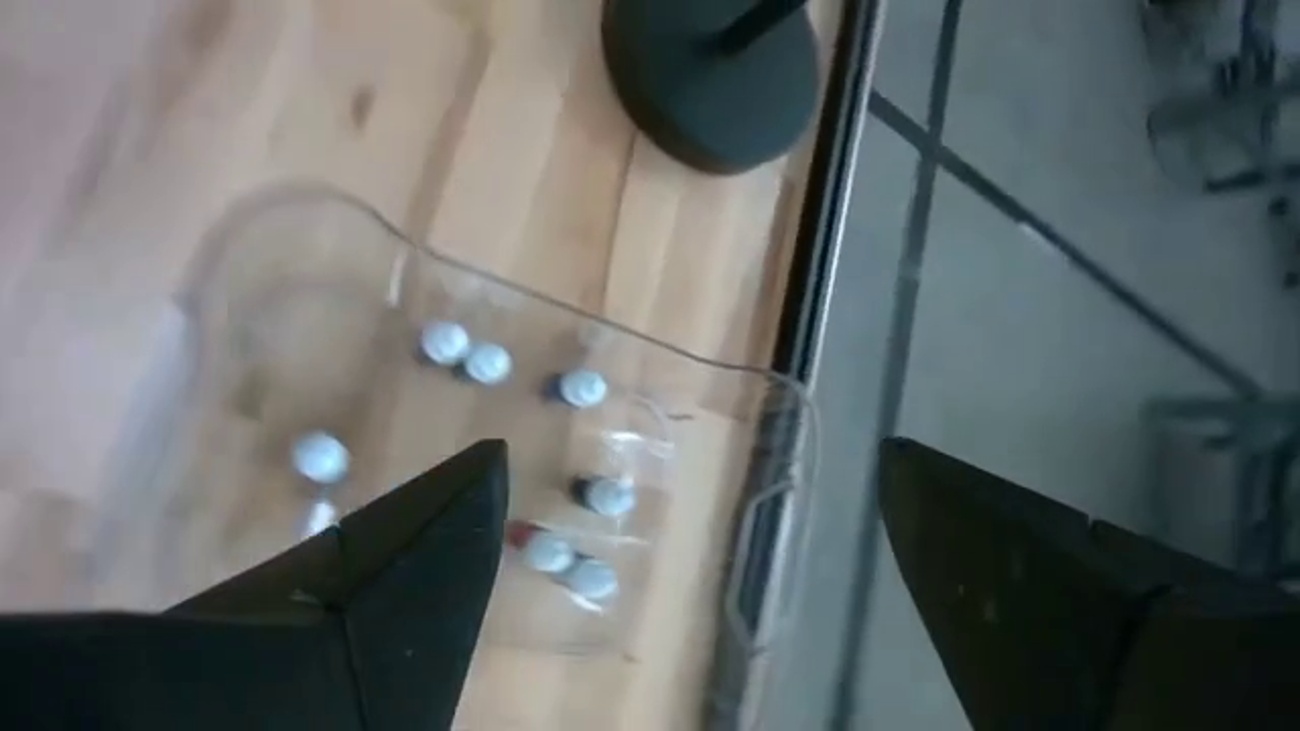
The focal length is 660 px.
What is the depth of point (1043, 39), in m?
2.278
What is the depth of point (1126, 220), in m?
2.521
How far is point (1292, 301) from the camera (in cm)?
335.9
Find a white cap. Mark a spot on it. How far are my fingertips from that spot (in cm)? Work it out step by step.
Where the fingertips would meet: pixel (710, 473), depth ≈ 10.9 cm
White cap: pixel (321, 457), depth ≈ 26.2 cm
Ahead = object depth - fingertip depth = 26.2 - 10.9 = 15.3 cm
Right of the fingertips ≈ -14.0 cm
Down from the fingertips ≈ 2.0 cm
Total distance = sqrt(ahead^2 + right^2 + down^2) = sqrt(15.3^2 + (-14.0)^2 + 2.0^2) = 20.8 cm
